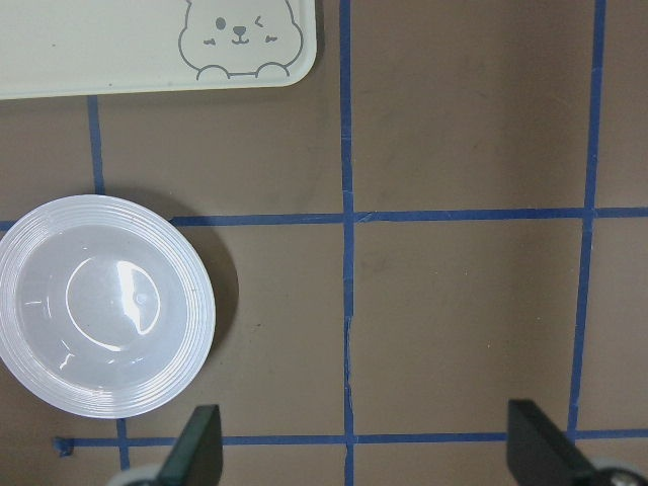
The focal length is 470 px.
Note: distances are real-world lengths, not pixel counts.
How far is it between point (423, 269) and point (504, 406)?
175mm

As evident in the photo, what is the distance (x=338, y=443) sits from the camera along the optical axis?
511 millimetres

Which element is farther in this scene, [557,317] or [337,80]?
[557,317]

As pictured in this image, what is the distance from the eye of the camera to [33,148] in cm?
46.2

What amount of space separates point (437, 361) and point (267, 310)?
186 mm

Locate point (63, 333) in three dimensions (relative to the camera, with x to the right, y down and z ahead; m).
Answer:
(-0.268, 0.092, 0.479)

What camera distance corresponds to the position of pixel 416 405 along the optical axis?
50.2 cm

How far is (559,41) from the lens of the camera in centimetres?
43.9

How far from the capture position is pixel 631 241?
18.50 inches

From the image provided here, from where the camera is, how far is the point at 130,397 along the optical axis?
1.556ft

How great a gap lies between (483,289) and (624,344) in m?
0.16

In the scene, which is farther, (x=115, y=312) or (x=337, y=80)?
(x=115, y=312)

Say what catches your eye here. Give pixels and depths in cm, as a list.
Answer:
- plate (102, 319): 48.3 cm
- tray (102, 52): 44.5 cm

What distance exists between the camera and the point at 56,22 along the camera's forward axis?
441 millimetres

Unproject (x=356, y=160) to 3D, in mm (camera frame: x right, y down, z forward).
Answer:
(30, -81, 460)

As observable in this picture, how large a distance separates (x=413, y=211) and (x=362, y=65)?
148 millimetres

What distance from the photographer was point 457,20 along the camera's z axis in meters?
0.44
